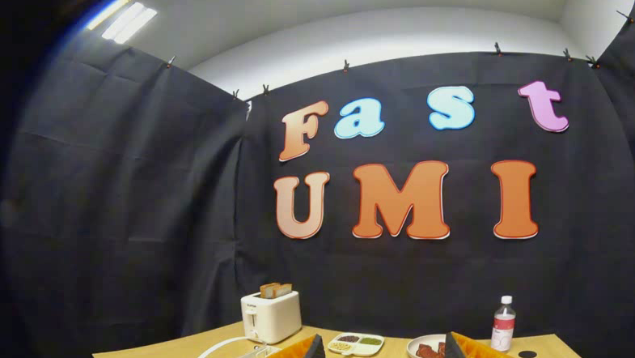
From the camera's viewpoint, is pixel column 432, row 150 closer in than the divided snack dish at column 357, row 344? no
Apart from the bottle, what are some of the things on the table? There is a white toaster with bread in it, a divided dish of small foods, and a plate with reddish-brown food.
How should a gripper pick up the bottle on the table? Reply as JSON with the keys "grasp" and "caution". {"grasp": "close around the sides of the body and lift straight up", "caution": "keep it upright and don't squeeze too hard"}
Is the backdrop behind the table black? Yes, black fabric hangs behind the table.
